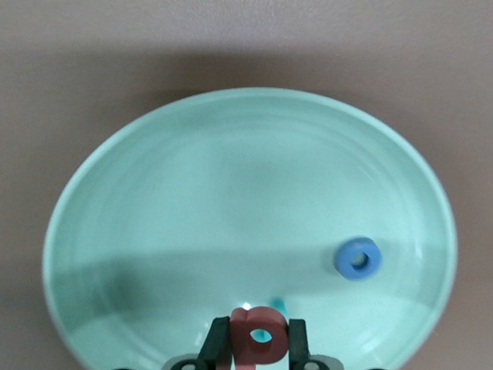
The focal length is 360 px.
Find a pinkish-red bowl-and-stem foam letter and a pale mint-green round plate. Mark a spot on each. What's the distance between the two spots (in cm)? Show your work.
Pinkish-red bowl-and-stem foam letter: pixel (259, 336), depth ≈ 15.2 cm
Pale mint-green round plate: pixel (213, 171), depth ≈ 16.9 cm
Gap across the image ≈ 7.4 cm
Depth gap = 16.9 - 15.2 = 1.7 cm
Distance = √(gap across the image² + depth gap²) = √(7.4² + 1.7²) = 7.6 cm
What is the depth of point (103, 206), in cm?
16.1
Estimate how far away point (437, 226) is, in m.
0.18
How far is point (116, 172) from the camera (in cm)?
15.4
